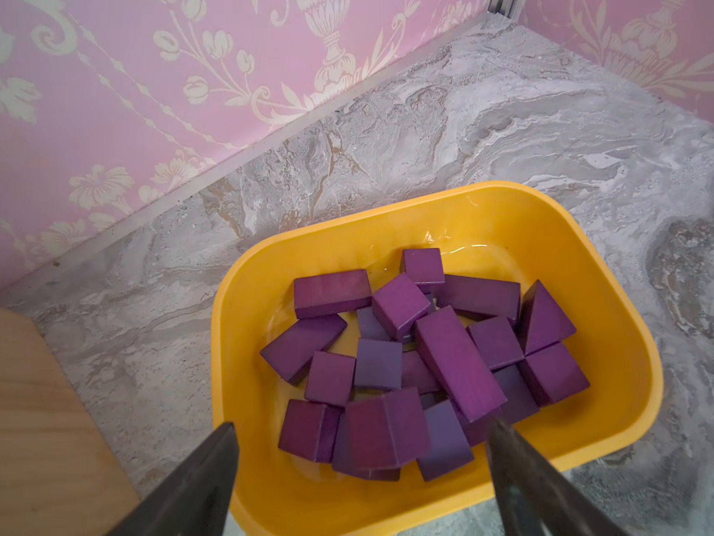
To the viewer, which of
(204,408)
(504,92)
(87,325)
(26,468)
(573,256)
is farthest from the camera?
(504,92)

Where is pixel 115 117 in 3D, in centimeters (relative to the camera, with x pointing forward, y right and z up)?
(26.1, -20.8, 12.1)

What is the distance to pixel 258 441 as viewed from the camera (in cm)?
18.8

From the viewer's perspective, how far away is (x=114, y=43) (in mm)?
231

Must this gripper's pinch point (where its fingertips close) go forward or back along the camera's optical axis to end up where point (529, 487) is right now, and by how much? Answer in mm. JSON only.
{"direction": "back", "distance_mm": 24}

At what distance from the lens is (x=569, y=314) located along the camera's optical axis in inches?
8.55

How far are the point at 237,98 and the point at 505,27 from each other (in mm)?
388

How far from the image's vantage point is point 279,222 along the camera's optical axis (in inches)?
11.52

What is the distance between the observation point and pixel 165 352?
0.244 m

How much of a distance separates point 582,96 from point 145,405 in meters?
0.531

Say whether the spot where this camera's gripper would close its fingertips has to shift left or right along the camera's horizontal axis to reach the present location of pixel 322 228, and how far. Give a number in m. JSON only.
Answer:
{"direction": "left", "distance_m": 0.026}

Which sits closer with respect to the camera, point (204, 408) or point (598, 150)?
point (204, 408)

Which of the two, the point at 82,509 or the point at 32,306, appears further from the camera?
the point at 32,306

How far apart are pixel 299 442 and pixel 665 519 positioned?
23.2cm

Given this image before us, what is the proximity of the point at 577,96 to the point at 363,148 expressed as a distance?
269mm

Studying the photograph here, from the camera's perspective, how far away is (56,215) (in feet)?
0.927

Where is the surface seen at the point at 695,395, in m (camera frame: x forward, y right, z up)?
(0.212, 0.244, -0.086)

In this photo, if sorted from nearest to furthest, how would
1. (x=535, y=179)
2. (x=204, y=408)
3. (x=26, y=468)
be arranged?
(x=26, y=468)
(x=204, y=408)
(x=535, y=179)

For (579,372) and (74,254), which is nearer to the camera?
(579,372)

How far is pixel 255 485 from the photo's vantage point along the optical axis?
0.161 metres

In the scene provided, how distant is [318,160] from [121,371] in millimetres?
248

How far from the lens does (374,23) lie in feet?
1.190

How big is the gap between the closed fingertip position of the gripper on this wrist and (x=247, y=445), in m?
0.109

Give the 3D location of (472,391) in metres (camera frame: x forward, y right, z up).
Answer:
(0.182, 0.070, -0.070)

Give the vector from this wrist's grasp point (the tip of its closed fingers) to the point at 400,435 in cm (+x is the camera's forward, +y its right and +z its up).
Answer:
(6.7, 2.1, -3.5)

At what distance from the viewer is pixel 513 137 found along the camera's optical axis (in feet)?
1.073

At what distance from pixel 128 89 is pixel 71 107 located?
0.138 ft
